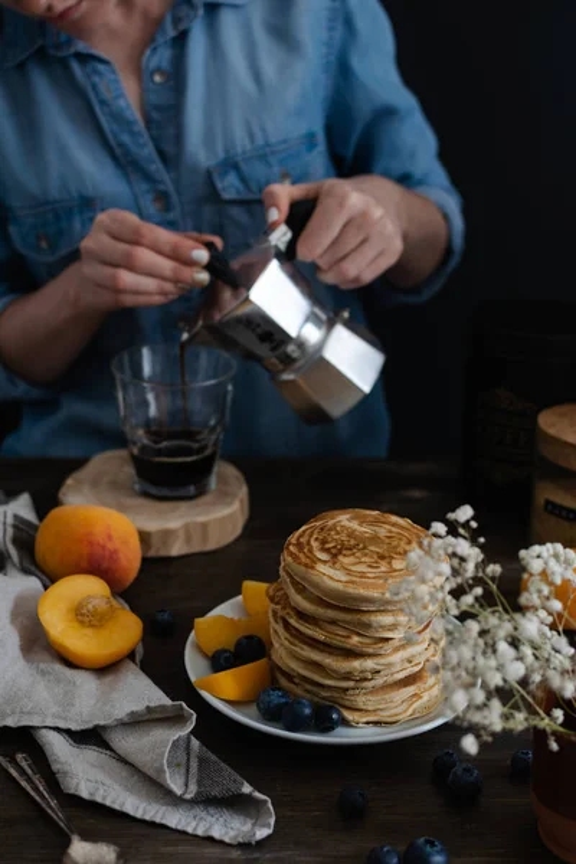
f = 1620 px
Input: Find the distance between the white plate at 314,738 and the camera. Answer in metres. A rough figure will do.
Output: 0.91 metres
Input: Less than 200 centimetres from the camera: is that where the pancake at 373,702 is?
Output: Yes
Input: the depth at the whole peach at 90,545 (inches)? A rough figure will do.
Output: 42 inches
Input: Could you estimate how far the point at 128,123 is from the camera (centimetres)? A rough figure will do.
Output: 129 centimetres
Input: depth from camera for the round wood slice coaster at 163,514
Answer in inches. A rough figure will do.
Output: 46 inches
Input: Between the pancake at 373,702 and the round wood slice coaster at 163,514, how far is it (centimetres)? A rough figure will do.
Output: 30 centimetres
